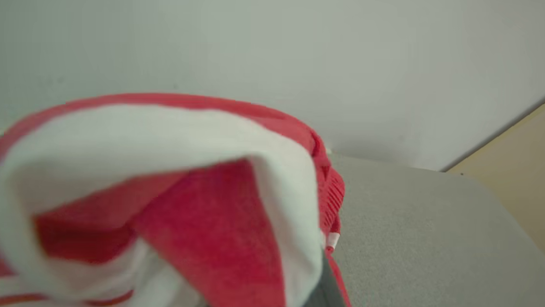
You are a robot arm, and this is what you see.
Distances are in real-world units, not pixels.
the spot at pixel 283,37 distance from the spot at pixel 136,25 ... 0.23 metres
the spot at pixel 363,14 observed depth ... 0.42 metres
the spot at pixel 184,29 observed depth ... 0.39 metres
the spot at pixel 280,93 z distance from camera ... 0.52 metres
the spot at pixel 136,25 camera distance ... 0.37 metres
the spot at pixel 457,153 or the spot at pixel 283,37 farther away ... the spot at pixel 457,153
